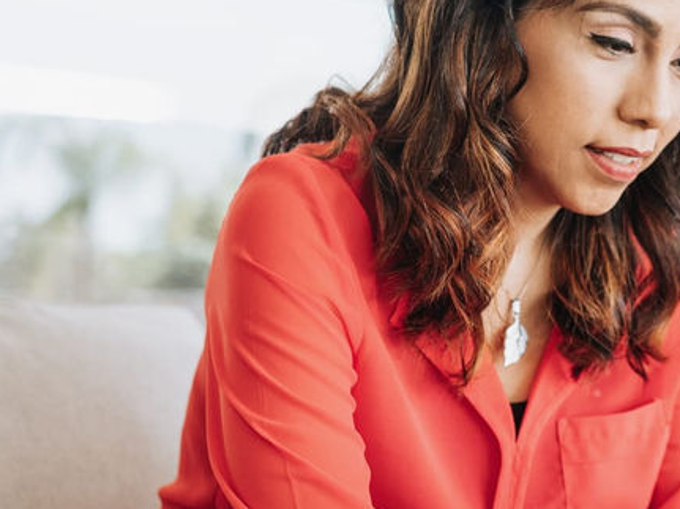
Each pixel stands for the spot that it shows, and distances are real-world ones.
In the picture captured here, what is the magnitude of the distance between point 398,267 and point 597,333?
22 cm

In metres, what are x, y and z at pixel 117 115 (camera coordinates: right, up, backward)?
(-0.32, 0.20, -2.46)

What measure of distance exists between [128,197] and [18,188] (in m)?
0.16

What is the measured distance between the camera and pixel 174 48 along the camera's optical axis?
8.17ft

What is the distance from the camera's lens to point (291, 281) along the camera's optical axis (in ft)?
4.09

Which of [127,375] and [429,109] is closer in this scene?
[429,109]

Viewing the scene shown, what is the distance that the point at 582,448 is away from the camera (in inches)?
55.0

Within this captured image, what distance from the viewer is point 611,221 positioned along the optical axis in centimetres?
150

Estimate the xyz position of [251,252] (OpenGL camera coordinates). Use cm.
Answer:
(-7, 0, -127)

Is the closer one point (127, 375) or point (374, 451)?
point (374, 451)

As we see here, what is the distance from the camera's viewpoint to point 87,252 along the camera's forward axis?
243cm

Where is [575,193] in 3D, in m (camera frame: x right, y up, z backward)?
(0.19, 0.05, -1.32)

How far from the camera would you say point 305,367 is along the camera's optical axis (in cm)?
122

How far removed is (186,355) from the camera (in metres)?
1.83

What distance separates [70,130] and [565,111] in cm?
126

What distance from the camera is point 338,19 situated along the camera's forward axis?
8.49ft

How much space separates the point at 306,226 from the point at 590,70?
26cm

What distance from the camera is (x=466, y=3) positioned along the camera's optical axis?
133 centimetres

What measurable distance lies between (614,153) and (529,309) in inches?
8.7

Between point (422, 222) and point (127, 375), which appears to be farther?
point (127, 375)

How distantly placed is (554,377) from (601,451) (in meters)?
0.08
